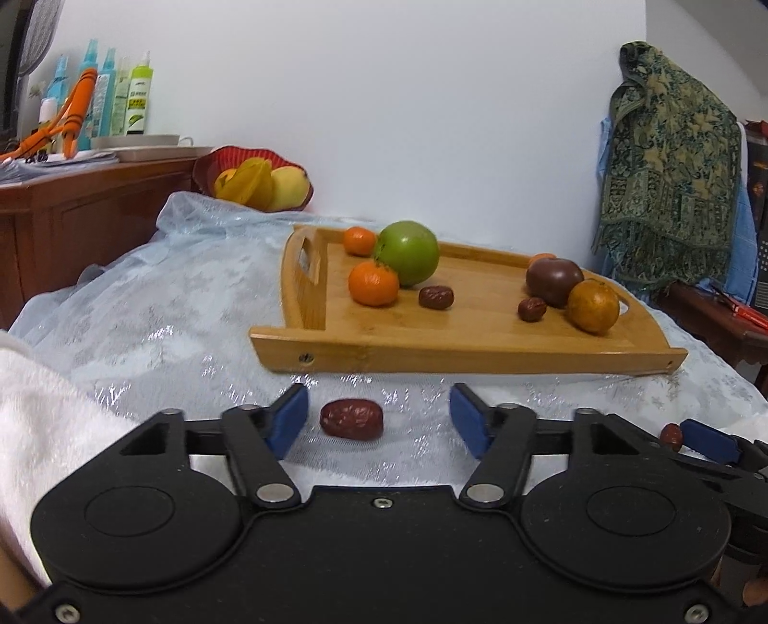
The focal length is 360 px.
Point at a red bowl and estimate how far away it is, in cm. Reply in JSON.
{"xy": [230, 157], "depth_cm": 62.0}
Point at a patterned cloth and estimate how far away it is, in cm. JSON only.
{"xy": [670, 187], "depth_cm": 66.9}
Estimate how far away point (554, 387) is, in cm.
23.0
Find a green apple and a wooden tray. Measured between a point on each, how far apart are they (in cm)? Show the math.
Green apple: at (406, 246), depth ≈ 30.4 cm
Wooden tray: at (436, 347), depth ≈ 20.5 cm
Difference across the image ≈ 7.5 cm
Depth difference = 30.4 - 20.5 = 9.9 cm
Total distance = √(difference across the image² + depth difference²) = √(7.5² + 9.9²) = 12.4 cm
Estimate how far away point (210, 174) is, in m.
0.55
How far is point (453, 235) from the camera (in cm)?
80.4
